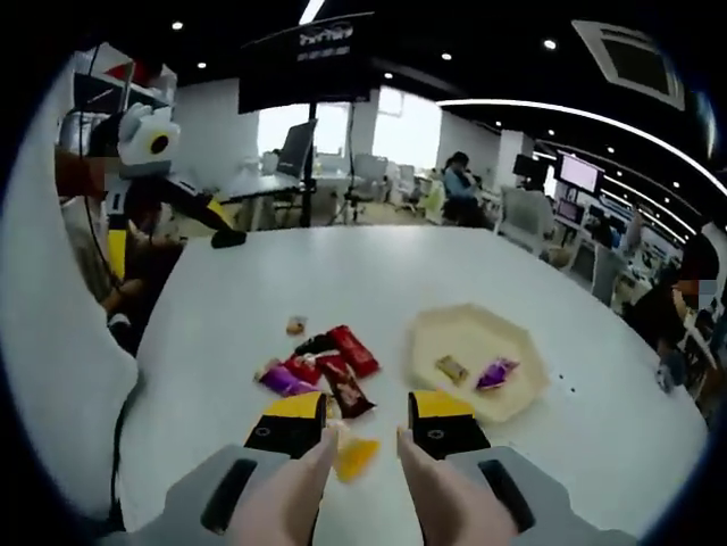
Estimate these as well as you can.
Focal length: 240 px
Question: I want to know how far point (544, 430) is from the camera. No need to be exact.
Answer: 8 inches

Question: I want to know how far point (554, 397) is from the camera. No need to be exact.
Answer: 10 inches

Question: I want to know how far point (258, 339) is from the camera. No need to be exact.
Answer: 12 inches

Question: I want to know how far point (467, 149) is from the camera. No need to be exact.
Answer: 205 inches

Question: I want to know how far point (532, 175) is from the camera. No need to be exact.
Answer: 110 inches

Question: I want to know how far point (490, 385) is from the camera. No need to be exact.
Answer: 10 inches

